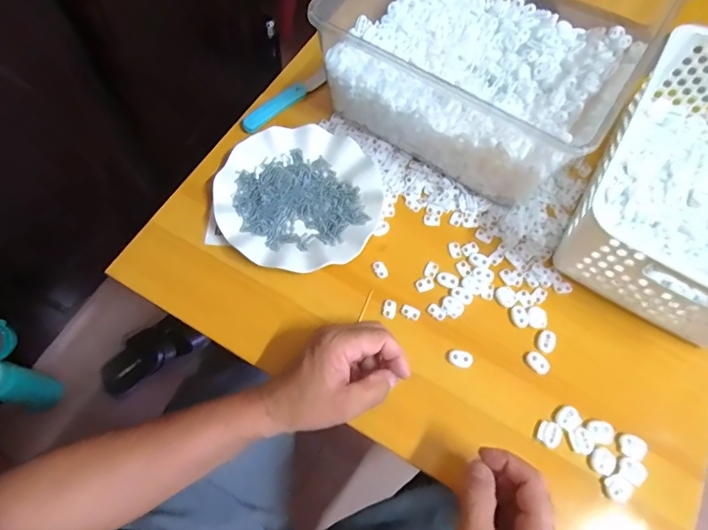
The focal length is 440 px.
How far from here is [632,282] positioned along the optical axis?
0.432 metres

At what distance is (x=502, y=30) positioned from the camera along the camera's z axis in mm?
582

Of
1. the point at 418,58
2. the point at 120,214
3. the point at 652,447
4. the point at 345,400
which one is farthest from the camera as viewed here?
the point at 120,214

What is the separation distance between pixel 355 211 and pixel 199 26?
501 mm

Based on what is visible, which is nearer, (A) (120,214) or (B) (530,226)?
(B) (530,226)

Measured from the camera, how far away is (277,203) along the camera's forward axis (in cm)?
49.2

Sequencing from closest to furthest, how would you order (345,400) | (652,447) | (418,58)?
(345,400)
(652,447)
(418,58)

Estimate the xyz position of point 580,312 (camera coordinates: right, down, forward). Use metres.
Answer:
(0.233, 0.049, 0.477)

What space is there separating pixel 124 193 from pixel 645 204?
2.667 ft

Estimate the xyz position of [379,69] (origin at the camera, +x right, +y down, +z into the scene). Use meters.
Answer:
(0.028, -0.225, 0.513)

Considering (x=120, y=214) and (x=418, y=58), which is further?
(x=120, y=214)

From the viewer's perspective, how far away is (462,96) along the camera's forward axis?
500 millimetres

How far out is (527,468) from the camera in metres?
0.337

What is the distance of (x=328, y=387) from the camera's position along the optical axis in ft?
1.182

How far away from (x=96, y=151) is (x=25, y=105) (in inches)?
6.20

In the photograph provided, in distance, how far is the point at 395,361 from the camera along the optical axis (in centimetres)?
38.8

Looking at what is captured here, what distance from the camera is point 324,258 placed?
1.530 ft

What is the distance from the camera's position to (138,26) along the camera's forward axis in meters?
0.649

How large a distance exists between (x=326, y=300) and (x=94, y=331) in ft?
2.296

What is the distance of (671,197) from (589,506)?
1.061 ft

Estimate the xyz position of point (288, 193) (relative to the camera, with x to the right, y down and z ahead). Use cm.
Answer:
(-7.5, -8.1, 50.0)

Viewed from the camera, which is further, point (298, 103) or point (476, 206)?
point (298, 103)

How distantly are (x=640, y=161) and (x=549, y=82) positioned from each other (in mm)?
136
